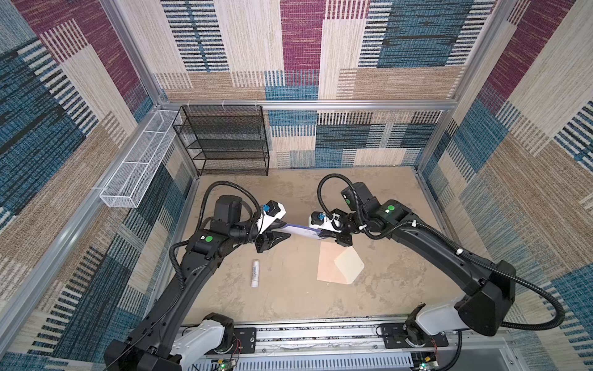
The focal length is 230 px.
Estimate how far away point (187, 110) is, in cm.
94.6
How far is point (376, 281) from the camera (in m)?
0.866
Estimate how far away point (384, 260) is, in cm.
91.3
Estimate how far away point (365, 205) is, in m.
0.584
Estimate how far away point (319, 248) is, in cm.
94.8
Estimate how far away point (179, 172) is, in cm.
111.6
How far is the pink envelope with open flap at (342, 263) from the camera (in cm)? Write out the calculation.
Opposite edges: (319, 260), (365, 266)
True span ~ 17.7 cm
Span in pixels = sqrt((365 - 319)**2 + (266 - 260)**2) = 46 px
Distance from the camera = focal length * true span / span in pixels = 230 * 17.7 / 46 = 88.5 cm
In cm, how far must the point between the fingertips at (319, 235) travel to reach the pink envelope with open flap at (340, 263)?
23.8
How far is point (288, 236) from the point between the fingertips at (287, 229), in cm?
2.4
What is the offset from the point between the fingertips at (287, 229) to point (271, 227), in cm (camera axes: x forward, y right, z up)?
0.0, -4.8, 0.7
